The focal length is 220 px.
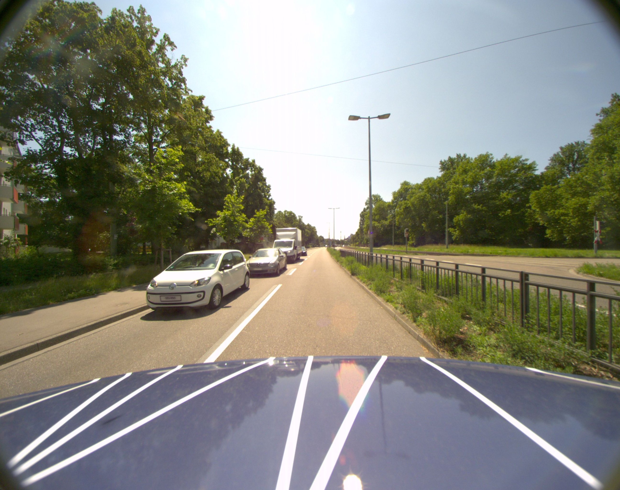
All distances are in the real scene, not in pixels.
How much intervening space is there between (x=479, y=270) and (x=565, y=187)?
38.5 metres

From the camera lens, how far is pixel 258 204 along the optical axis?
3580 cm

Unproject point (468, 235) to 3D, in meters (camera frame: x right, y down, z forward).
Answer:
(38.15, -2.90, 52.73)

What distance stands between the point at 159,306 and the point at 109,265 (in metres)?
10.4

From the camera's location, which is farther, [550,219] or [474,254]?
[550,219]

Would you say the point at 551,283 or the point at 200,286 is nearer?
the point at 200,286

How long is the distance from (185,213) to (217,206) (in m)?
13.3

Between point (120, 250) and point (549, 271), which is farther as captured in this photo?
point (120, 250)

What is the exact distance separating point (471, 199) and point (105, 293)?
81.4 meters

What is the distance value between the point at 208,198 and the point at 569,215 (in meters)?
50.6

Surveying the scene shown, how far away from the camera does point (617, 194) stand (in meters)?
27.4

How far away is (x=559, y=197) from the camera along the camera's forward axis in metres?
34.7

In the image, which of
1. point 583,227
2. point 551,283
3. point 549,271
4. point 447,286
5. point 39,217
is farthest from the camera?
point 39,217

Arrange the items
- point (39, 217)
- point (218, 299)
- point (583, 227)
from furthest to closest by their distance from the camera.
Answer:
point (39, 217)
point (583, 227)
point (218, 299)

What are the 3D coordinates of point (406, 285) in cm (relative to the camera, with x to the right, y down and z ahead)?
(298, 120, 682)

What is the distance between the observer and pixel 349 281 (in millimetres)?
9669

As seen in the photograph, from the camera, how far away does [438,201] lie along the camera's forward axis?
6321 cm

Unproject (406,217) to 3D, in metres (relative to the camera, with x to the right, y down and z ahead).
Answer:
(28.72, -9.05, 65.34)

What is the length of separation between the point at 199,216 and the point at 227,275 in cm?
2280

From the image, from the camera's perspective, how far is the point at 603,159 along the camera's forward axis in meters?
34.2

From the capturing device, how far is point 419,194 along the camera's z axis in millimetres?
61761

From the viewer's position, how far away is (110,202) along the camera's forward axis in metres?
11.5

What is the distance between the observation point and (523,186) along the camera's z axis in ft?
167
